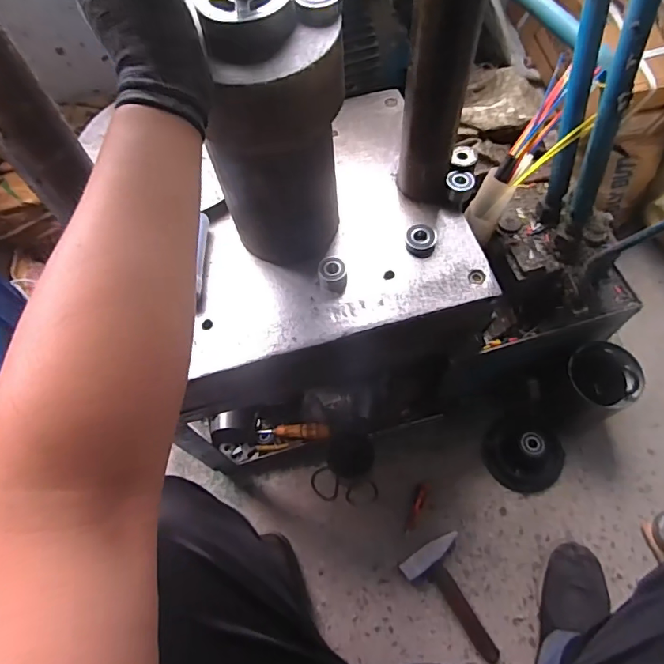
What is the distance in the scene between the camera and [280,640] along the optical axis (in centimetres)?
44.7

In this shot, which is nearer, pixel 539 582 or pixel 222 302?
pixel 222 302

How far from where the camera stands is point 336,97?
0.435 meters

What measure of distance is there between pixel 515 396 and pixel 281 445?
0.462m

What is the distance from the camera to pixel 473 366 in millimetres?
906

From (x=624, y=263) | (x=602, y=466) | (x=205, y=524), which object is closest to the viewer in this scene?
(x=205, y=524)

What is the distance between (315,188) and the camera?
0.533 m

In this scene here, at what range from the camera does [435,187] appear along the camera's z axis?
23.96 inches

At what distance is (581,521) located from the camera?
2.817 ft

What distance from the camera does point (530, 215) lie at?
704 millimetres

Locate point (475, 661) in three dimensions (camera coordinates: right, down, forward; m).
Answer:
(0.235, 0.538, 0.776)

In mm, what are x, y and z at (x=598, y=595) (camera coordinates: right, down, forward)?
(439, 434, 782)

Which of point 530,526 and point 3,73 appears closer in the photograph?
point 3,73

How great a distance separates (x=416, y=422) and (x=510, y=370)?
0.666ft

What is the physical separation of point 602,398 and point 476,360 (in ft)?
0.719

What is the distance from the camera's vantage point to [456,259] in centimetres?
58.4

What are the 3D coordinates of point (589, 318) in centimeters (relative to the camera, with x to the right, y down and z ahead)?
(40.8, -2.2, 75.4)

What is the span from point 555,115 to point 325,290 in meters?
0.366

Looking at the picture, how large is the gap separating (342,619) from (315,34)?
2.788 feet

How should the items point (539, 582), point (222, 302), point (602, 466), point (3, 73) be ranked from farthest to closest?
1. point (602, 466)
2. point (539, 582)
3. point (222, 302)
4. point (3, 73)

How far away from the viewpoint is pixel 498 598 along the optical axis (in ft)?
2.681

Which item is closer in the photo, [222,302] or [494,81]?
[222,302]

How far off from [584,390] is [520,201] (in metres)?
0.358
